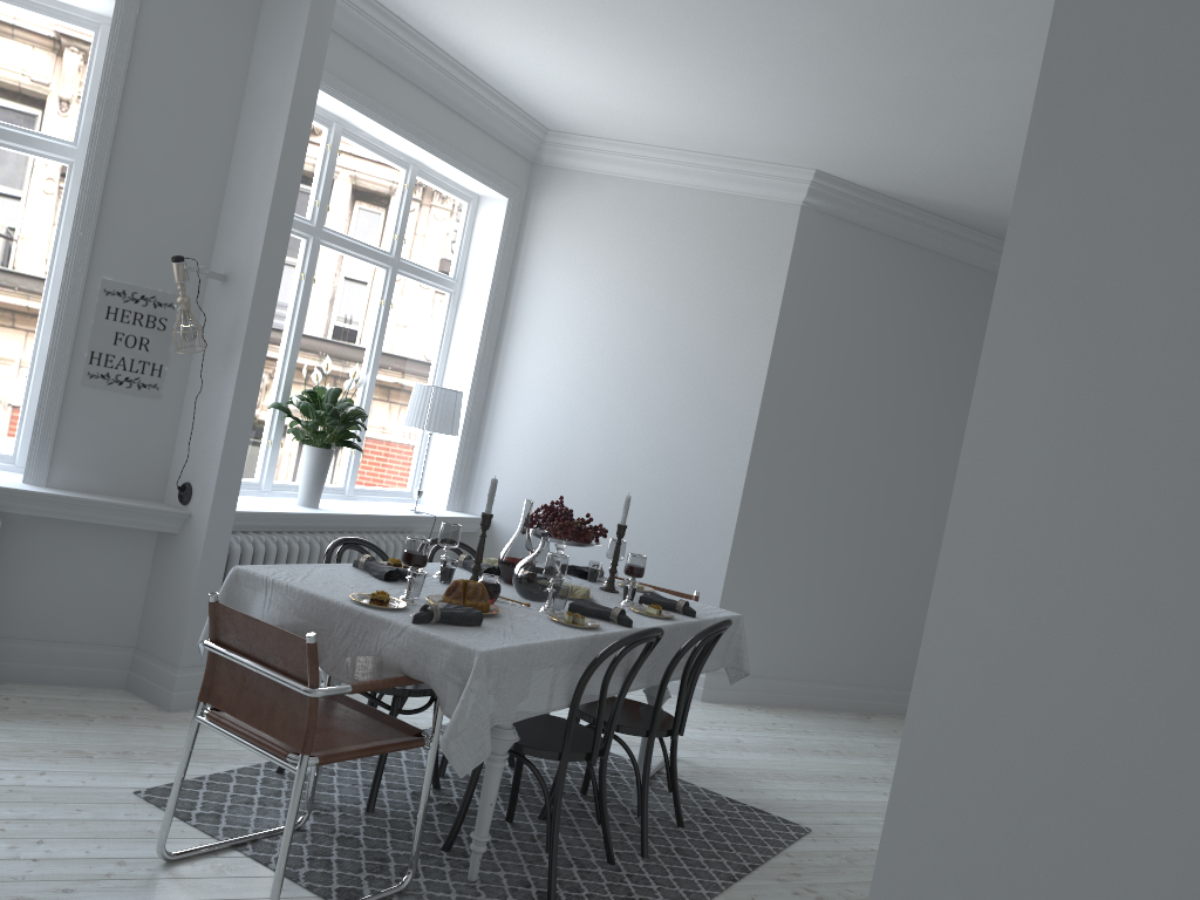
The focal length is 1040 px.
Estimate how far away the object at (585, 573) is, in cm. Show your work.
Endpoints: (567, 571), (603, 575)
Actual span ~ 17.3 cm
Span in the image = sqrt((603 - 567)**2 + (575 - 571)**2) = 36 px
Depth = focal length * actual span / span in the image = 1040 * 17.3 / 36 = 499.8 cm
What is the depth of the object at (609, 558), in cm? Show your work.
Endpoints: (618, 541), (602, 589)
Actual span ~ 23.3 cm
Span in the image = sqrt((618 - 602)**2 + (589 - 541)**2) = 51 px
Depth = focal length * actual span / span in the image = 1040 * 23.3 / 51 = 475.1 cm
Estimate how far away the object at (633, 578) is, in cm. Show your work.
Endpoints: (636, 553), (625, 606)
Actual span ~ 22.4 cm
Span in the image = sqrt((636 - 625)**2 + (606 - 553)**2) = 54 px
Depth = focal length * actual span / span in the image = 1040 * 22.4 / 54 = 431.4 cm
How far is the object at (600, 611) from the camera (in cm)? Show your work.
Endpoints: (568, 603), (632, 620)
Actual span ~ 24.6 cm
Span in the image = sqrt((632 - 568)**2 + (620 - 603)**2) = 66 px
Depth = focal length * actual span / span in the image = 1040 * 24.6 / 66 = 387.6 cm
